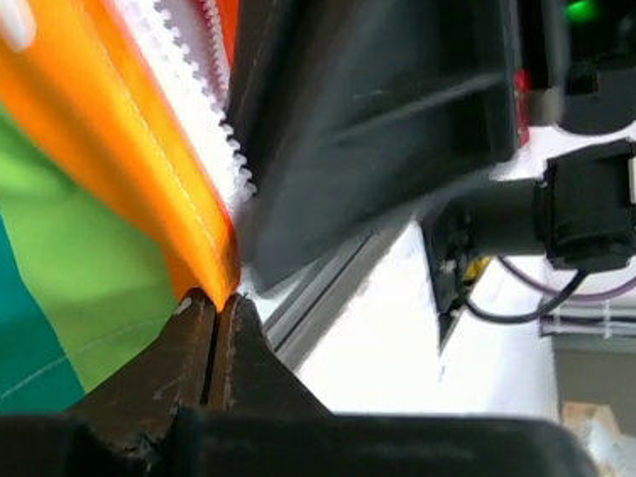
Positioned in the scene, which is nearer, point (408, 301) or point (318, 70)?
point (318, 70)

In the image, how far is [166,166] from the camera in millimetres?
127

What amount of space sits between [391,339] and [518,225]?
15.9 centimetres

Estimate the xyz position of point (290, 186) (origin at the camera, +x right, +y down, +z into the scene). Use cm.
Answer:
(-0.6, -1.1, 13.7)

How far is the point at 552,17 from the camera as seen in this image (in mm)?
168

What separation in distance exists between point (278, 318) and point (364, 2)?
7.68 inches

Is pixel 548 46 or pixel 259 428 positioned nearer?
pixel 259 428

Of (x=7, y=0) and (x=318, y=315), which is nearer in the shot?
(x=7, y=0)

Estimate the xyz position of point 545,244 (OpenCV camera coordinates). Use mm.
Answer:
(169, 4, 519)

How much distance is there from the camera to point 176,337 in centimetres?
11.0

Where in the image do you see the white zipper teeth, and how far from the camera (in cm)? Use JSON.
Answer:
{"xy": [164, 53], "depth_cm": 12.7}

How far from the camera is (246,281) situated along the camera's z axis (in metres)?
0.141

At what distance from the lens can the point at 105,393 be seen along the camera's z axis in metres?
0.086

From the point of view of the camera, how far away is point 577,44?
26.0cm

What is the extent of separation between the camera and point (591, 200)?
48.7 centimetres

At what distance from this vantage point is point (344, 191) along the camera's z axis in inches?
6.00

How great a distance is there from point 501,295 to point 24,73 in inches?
24.64

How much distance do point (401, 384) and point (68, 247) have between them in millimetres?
298
